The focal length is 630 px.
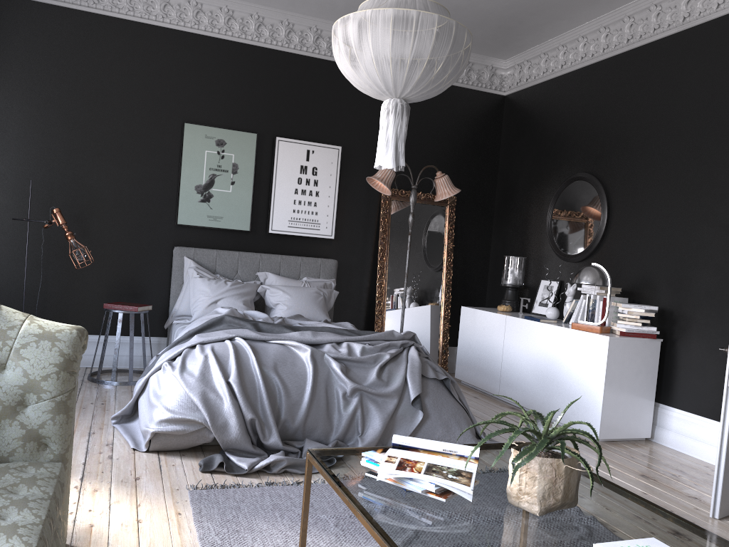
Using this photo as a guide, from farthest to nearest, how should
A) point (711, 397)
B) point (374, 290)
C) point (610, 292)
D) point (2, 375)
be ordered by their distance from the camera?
point (374, 290) > point (610, 292) > point (711, 397) > point (2, 375)

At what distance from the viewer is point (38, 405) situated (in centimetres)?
256

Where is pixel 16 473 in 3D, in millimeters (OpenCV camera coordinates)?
(-1284, 693, 2331)

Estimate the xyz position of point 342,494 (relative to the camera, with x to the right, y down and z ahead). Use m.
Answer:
(-0.08, 0.71, 2.14)

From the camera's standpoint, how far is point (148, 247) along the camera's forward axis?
21.5ft

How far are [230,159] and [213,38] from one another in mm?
1259

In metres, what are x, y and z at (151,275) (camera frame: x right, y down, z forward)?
(-2.23, -0.11, 6.59)

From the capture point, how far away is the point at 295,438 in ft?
14.0

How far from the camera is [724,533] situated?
351 cm

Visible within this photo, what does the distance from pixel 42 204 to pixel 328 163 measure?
2968mm

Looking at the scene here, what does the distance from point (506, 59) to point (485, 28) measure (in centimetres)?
103

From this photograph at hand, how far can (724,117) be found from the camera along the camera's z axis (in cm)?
498

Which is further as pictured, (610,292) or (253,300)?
(253,300)

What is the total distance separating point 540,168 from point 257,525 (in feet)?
17.7

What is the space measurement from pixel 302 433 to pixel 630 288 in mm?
3380

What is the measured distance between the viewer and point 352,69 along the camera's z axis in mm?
3374

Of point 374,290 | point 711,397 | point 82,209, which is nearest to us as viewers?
point 711,397

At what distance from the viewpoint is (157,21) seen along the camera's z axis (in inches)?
252

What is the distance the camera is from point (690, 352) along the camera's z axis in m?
5.13

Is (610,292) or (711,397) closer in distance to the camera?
(711,397)

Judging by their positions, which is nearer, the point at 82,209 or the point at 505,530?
the point at 505,530

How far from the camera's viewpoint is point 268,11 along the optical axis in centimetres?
673

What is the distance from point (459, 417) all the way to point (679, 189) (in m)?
2.74
